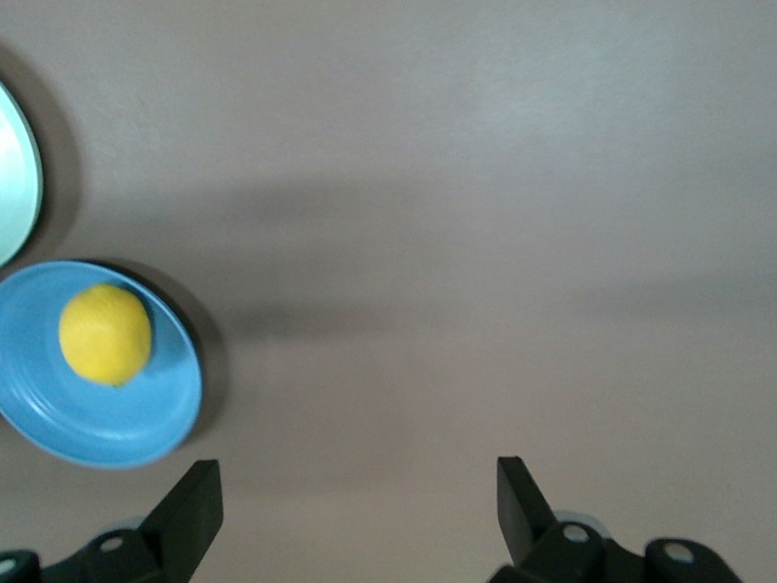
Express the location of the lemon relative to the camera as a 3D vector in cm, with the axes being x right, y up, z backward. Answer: (-22.2, -3.2, -36.1)
